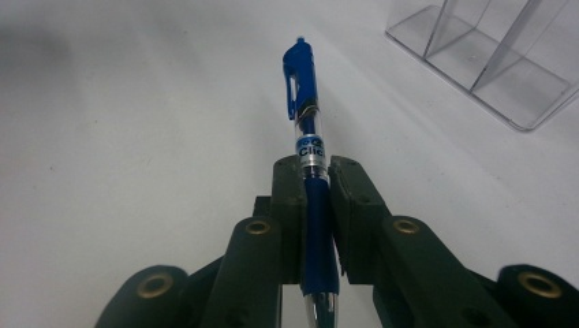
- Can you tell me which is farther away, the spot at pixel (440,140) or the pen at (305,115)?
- I'd go with the spot at pixel (440,140).
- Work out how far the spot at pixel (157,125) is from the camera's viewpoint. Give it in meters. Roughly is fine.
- Roughly 0.21 m from the viewpoint.
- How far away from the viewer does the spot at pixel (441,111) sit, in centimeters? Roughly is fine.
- 20 cm or so.
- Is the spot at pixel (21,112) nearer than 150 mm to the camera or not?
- no
